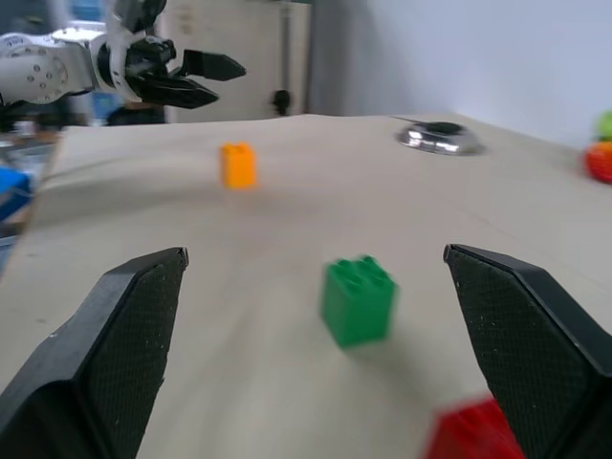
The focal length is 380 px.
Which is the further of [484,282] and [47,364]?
[484,282]

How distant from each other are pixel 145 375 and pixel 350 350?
0.16 meters

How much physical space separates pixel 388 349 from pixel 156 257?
168 mm

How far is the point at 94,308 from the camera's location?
0.07 m

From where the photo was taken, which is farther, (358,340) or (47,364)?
(358,340)

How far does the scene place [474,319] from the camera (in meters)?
0.09

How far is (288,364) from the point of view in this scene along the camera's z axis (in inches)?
8.06

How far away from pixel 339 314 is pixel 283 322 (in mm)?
42

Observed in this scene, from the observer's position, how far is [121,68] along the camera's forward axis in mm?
341

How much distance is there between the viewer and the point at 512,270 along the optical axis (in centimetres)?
7.6

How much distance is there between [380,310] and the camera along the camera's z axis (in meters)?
0.21

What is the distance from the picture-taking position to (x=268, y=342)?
0.22 meters

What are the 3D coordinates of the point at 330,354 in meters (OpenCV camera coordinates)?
(0.016, 0.071, 0.213)

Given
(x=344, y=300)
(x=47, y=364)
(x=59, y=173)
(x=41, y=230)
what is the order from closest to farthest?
(x=47, y=364)
(x=344, y=300)
(x=41, y=230)
(x=59, y=173)

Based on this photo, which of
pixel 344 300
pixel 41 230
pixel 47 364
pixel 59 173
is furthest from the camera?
pixel 59 173

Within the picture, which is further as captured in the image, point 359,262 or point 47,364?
point 359,262

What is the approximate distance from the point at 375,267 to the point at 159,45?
28.5 cm

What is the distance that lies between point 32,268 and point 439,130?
22.97 inches

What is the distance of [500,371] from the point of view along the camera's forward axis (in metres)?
0.08

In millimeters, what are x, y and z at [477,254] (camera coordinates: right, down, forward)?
(41, 6, 88)

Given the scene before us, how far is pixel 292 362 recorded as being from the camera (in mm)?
206

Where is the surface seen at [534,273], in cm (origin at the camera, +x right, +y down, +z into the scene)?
(4.6, 0.9, 7.4)

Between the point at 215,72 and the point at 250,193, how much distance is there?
0.425 feet
